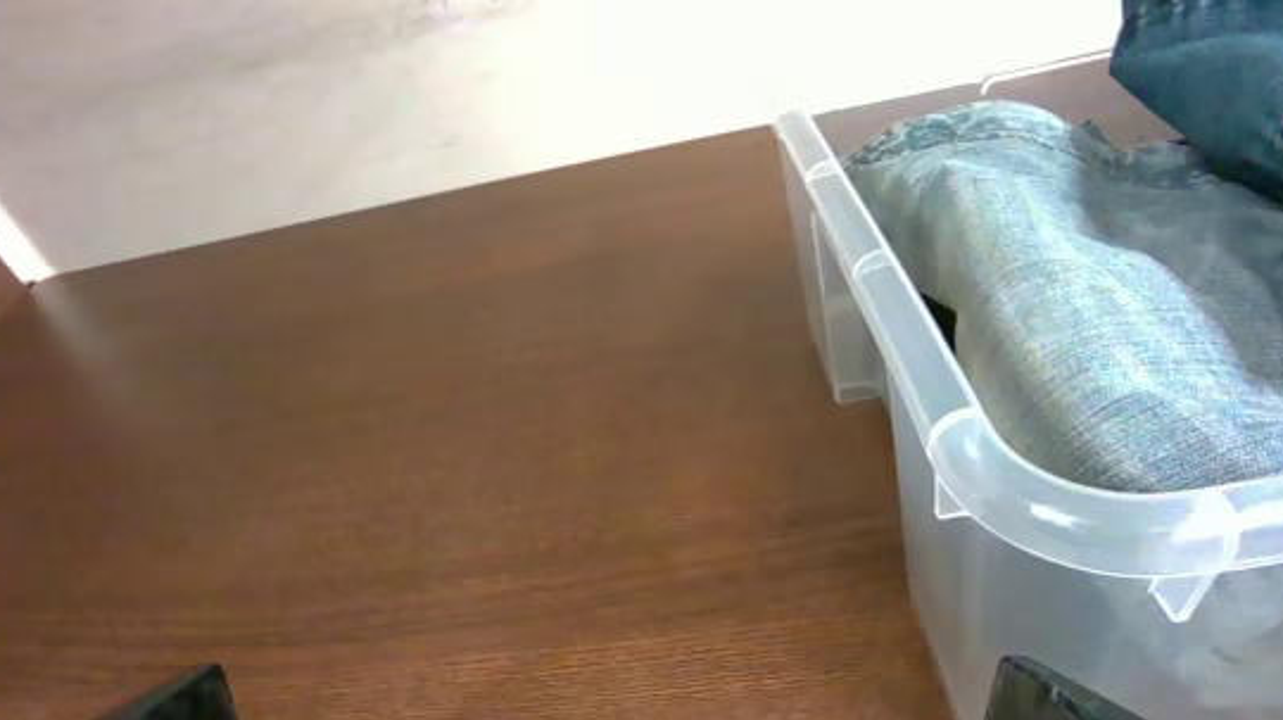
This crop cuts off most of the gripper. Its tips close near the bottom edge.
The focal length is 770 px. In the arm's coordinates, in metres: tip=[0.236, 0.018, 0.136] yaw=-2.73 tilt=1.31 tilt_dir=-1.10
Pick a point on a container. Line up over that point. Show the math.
Container: at (1189, 595)
Spot straight below the gripper: below the image
Offset right in the image: about 0.086 m
Offset up in the image: about 0.026 m
Image right, in the arm's axes = (cos(yaw), sin(yaw)) = (cos(-2.73), sin(-2.73)) = (-0.916, -0.400)
Image up, in the arm's axes = (-sin(yaw), cos(yaw)) = (0.400, -0.916)
Move = offset right * image right + offset up * image up = 0.086 * (-0.916, -0.400) + 0.026 * (0.400, -0.916) = (-0.068, -0.058) m
New position = tip + move = (0.236, 0.018) + (-0.068, -0.058) = (0.168, -0.040) m
Length of the move = sqrt((-0.068)^2 + (-0.058)^2) = 0.089 m
Already lined up (within 0.02 m)? 0.089 >= 0.02, so no
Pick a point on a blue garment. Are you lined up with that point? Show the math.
Blue garment: at (1250, 70)
Spot straight below the gripper: below the image
Offset right in the image: about 0.179 m
Offset up in the image: about 0.182 m
Image right, in the arm's axes = (cos(yaw), sin(yaw)) = (cos(-2.73), sin(-2.73)) = (-0.916, -0.400)
Image up, in the arm's axes = (-sin(yaw), cos(yaw)) = (0.400, -0.916)
Move = offset right * image right + offset up * image up = 0.179 * (-0.916, -0.400) + 0.182 * (0.400, -0.916) = (-0.091, -0.238) m
New position = tip + move = (0.236, 0.018) + (-0.091, -0.238) = (0.145, -0.220) m
Length of the move = sqrt((-0.091)^2 + (-0.238)^2) = 0.255 m
Lined up (within 0.02 m)? 0.255 >= 0.02, so no
